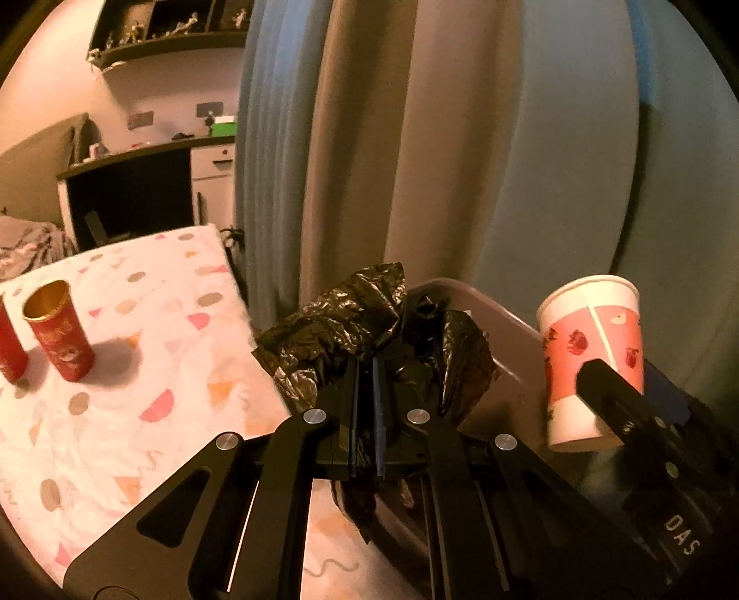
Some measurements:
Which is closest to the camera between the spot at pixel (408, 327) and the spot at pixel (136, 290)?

the spot at pixel (408, 327)

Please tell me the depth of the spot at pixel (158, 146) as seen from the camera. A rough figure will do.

34 inches

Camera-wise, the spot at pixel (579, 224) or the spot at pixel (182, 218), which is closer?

the spot at pixel (579, 224)

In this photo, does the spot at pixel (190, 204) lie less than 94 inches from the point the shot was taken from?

yes

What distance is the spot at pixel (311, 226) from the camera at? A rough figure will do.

15 inches

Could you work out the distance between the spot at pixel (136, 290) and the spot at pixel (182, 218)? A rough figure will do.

42 inches

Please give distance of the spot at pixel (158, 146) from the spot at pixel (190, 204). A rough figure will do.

13 inches

